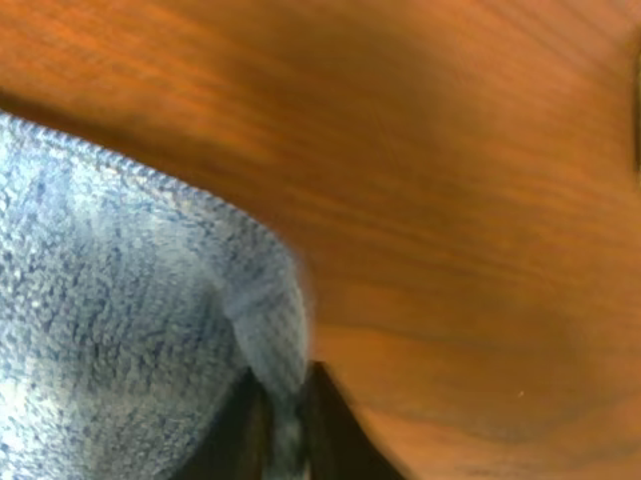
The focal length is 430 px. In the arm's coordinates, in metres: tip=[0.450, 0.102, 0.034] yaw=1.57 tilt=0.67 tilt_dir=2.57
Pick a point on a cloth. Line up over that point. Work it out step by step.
Cloth: pixel (79, 295)
Where the gripper would land: (231, 370)
Gap right in the picture ≈ -0.042 m
Gap up in the picture ≈ 0.021 m
Picture right, in the arm's axes = (cos(yaw), sin(yaw)) = (cos(1.57), sin(1.57)) = (0.001, 1.000)
Picture up, in the arm's axes = (-sin(yaw), cos(yaw)) = (-1.000, 0.001)
Move = gap right * picture right + gap up * picture up = -0.042 * (0.001, 1.000) + 0.021 * (-1.000, 0.001) = (-0.021, -0.042) m
New position = tip + move = (0.450, 0.102) + (-0.021, -0.042) = (0.429, 0.060) m
Distance to move = sqrt((-0.021)^2 + (-0.042)^2) = 0.047 m
Lined up before the move (within 0.02 m)? 0.047 >= 0.02, so no
